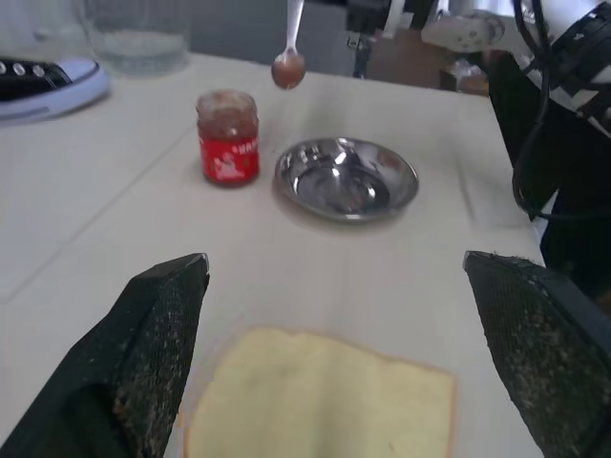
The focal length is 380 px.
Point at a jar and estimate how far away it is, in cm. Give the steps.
Position in the image: (227, 124)
Edge pixels: (226, 90), (232, 184)
Apparent span = √((232 - 226)² + (184 - 90)²) = 94 px
True span ≈ 8.8 cm
Distance from the camera = focal length · true span / apparent span = 380 · 8.8 / 94 = 35.6 cm
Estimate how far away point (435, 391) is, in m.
0.219
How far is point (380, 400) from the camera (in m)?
0.213
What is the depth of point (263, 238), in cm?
32.8
